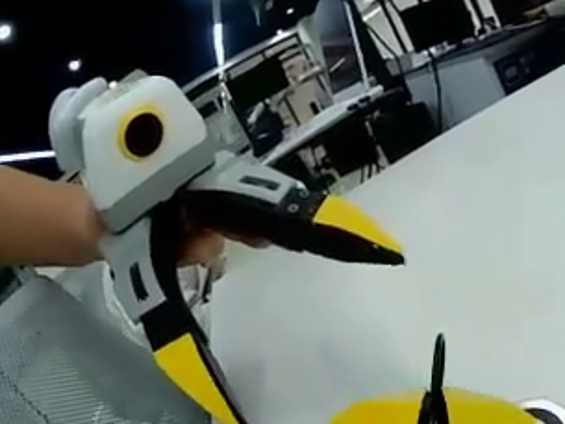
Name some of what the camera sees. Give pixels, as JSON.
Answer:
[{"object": "rubber ring", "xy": [436, 367]}]

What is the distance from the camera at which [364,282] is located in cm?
33.9

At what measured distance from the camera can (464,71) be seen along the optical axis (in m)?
1.924

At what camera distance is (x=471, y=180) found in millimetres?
395

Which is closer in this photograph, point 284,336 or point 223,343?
point 284,336

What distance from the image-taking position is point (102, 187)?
0.193m

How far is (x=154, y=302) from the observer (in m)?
0.173

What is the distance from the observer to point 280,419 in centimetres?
24.2

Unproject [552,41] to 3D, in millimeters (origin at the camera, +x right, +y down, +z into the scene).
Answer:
(1427, -984, 1646)

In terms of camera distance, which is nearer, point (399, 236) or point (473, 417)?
point (473, 417)

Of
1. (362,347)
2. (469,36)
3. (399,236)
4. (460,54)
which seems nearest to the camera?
(362,347)

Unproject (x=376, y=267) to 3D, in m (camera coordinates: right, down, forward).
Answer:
(0.085, 0.051, 0.348)

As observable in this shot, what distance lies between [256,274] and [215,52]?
186.10 inches

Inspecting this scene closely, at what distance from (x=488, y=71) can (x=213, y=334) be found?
1.968 m

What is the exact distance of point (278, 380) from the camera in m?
0.284

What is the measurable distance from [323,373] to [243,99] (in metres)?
3.397

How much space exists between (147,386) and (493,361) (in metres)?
0.278

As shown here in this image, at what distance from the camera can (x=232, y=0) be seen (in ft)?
12.924
